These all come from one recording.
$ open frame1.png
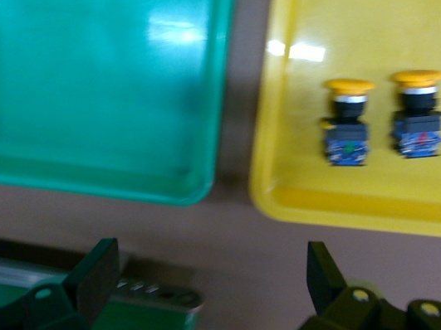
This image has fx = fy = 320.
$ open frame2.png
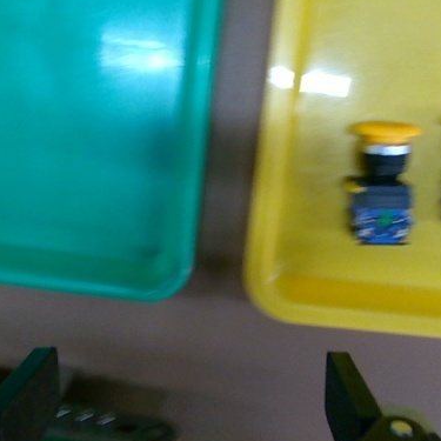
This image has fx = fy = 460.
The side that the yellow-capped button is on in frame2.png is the right.
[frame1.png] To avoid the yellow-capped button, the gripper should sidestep left.
